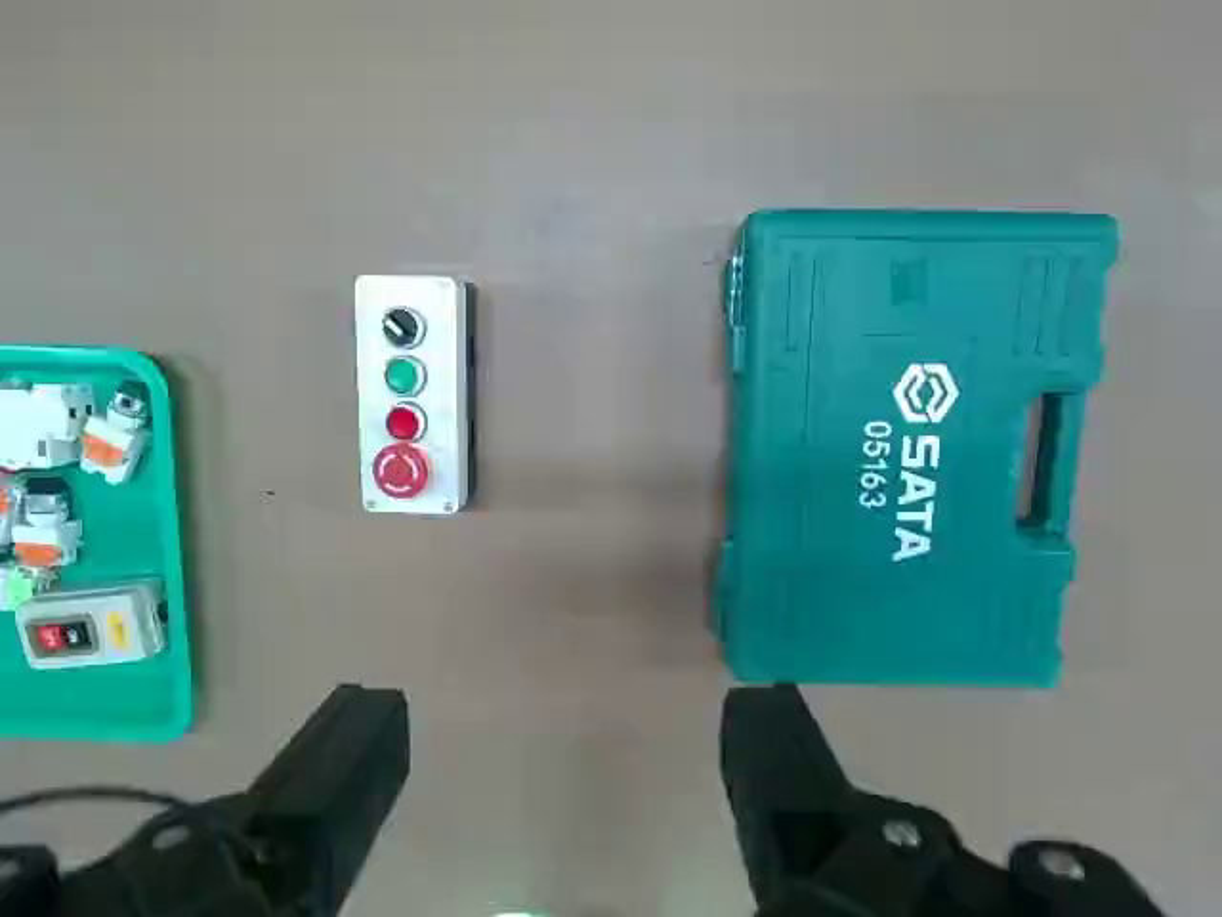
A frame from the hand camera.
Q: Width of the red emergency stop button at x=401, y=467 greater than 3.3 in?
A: No
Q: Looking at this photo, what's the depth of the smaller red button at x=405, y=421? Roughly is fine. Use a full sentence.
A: Relative to the camera, the smaller red button at x=405, y=421 sits at a depth of 20 in.
